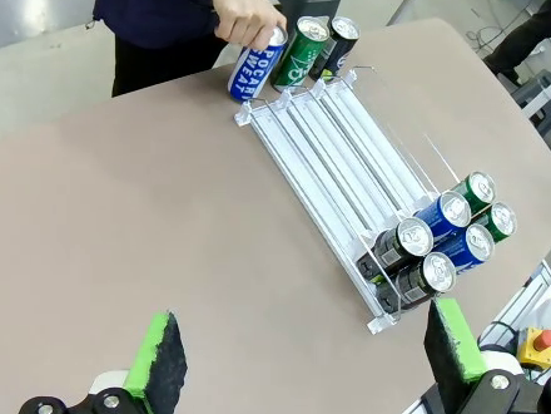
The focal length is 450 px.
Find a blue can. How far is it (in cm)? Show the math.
Position in the image: (254, 64)
Opposite edges: (242, 54), (270, 70)
Size in pixels = √((270 - 242)² + (70 - 54)²) = 32 px
True size ≈ 4.7 cm
Depth = focal length · true size / size in pixels = 450 · 4.7 / 32 = 66.1 cm
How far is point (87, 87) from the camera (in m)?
1.64
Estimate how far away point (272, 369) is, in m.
0.53
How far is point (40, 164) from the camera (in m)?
0.55
